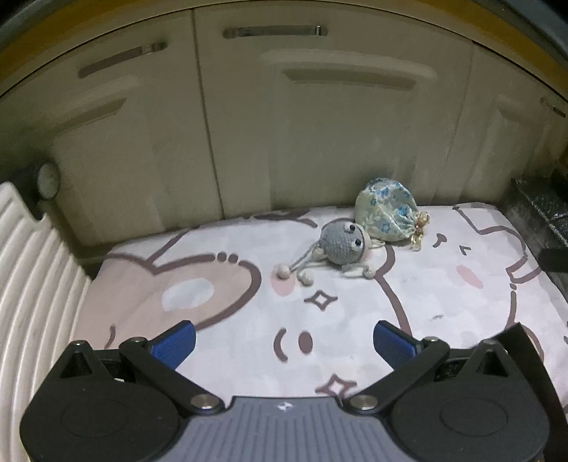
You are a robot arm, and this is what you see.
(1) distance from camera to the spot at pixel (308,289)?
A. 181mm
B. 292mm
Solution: B
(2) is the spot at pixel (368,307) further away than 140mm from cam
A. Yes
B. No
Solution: A
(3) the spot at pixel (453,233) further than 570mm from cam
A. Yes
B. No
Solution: B
